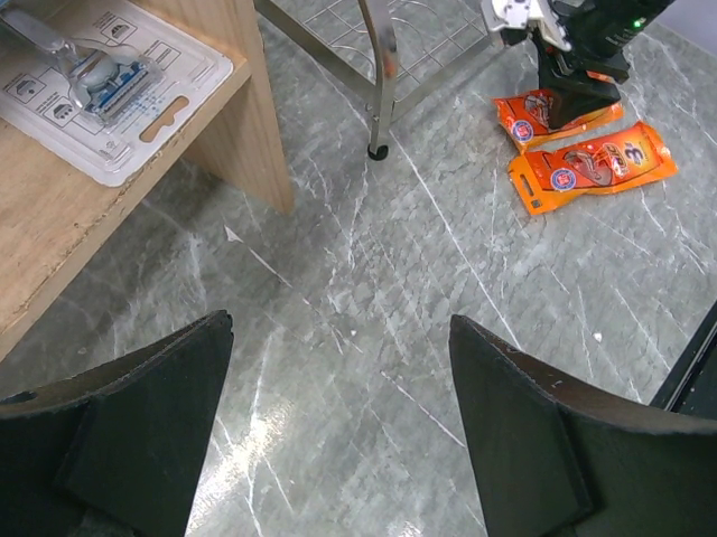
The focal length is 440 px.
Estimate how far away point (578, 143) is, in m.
0.486
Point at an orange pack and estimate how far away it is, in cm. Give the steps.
Position in the image: (629, 159)
Edges: (585, 141), (600, 194)
Size in the image = sqrt((600 - 585)^2 + (194 - 141)^2) = 55 px
Actual size ≈ 6.2 cm
Distance from the camera = focal length * actual size / size in the image = 440 * 6.2 / 55 = 49.6 cm
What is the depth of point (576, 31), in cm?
39.3
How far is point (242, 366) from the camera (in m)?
0.412
